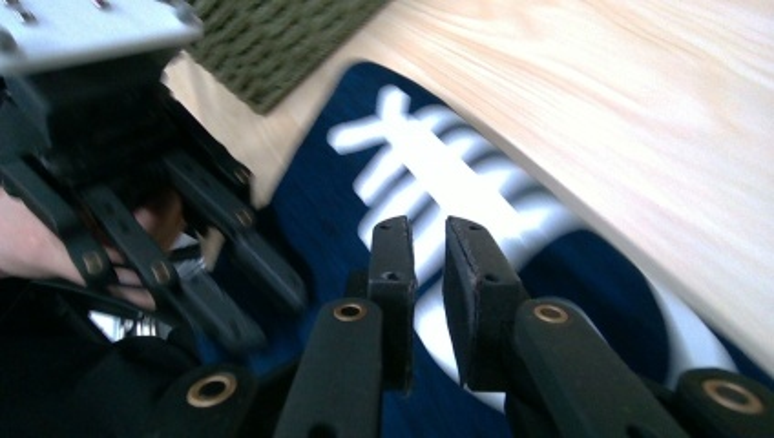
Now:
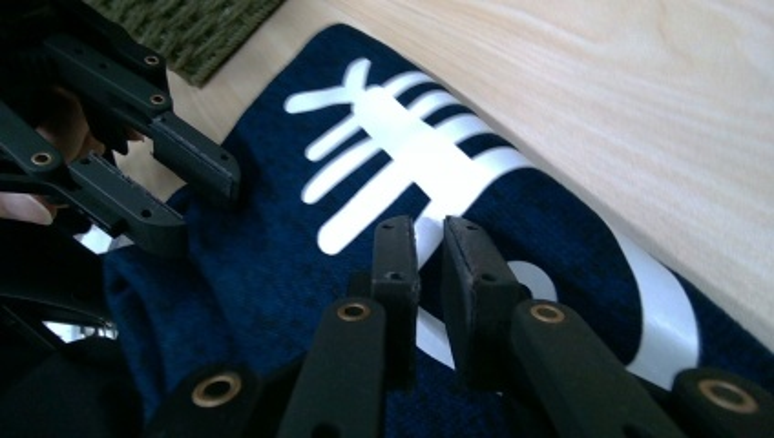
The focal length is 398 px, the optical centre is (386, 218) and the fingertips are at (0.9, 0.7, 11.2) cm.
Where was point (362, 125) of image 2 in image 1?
[405, 163]
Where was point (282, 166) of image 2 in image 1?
[337, 206]
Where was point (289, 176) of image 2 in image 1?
[344, 215]
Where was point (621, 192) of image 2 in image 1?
[671, 255]
